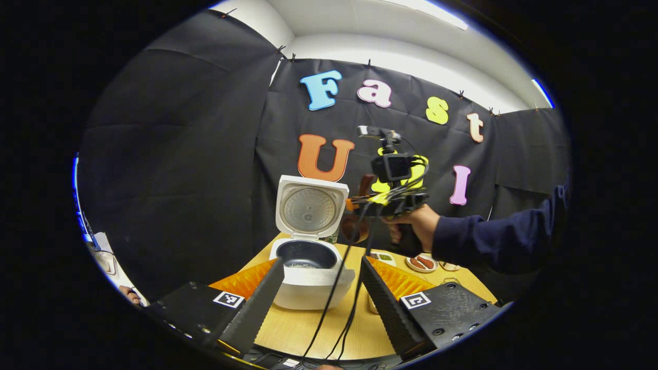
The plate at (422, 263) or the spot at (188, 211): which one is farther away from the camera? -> The plate at (422, 263)
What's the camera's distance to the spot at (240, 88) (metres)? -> 0.656 m
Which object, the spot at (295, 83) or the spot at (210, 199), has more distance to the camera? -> The spot at (295, 83)
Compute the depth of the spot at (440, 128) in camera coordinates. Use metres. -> 0.867 m
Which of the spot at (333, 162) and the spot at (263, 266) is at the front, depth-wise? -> The spot at (263, 266)
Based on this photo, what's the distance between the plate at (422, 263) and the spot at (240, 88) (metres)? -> 1.430 m
